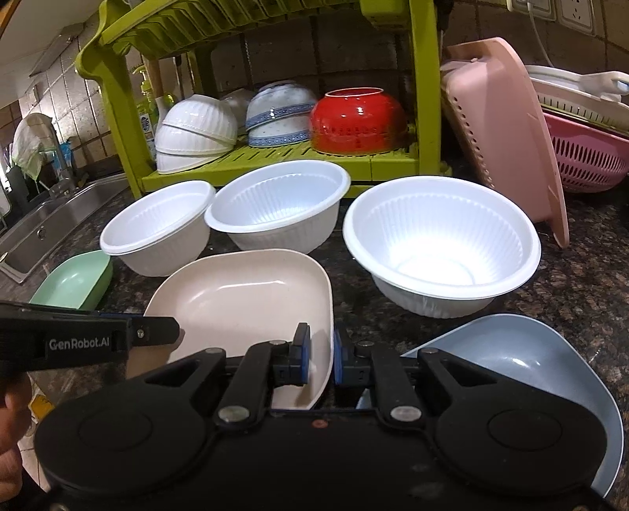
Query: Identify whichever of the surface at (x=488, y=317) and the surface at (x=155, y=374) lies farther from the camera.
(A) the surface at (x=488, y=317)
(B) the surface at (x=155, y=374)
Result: A
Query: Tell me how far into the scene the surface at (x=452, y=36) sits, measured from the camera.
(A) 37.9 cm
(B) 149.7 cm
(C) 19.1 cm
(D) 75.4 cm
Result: A
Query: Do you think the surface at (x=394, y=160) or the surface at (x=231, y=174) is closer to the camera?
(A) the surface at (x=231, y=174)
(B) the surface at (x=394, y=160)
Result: B
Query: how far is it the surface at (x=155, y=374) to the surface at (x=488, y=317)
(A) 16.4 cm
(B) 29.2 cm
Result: A
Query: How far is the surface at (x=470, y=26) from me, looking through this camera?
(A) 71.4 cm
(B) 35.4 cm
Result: B
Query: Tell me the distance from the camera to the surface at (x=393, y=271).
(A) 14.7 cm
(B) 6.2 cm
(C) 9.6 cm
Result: A
